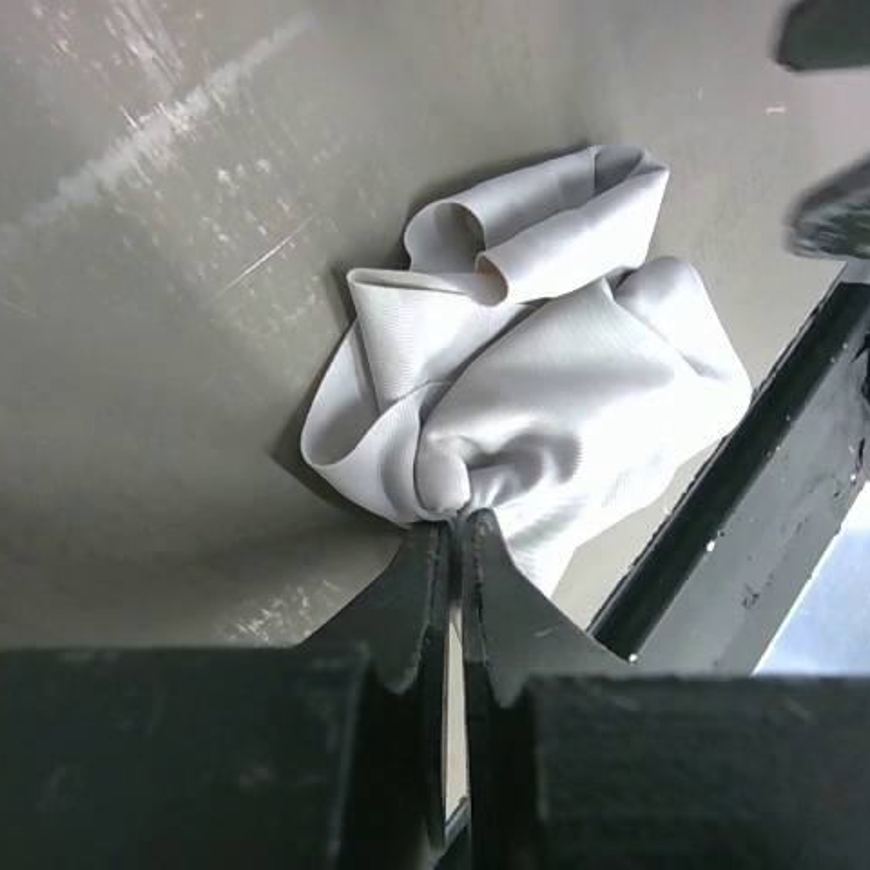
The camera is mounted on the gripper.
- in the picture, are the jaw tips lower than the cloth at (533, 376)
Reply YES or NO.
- YES
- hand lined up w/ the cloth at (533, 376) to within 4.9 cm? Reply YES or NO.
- YES
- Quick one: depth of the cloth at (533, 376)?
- 13.7 cm
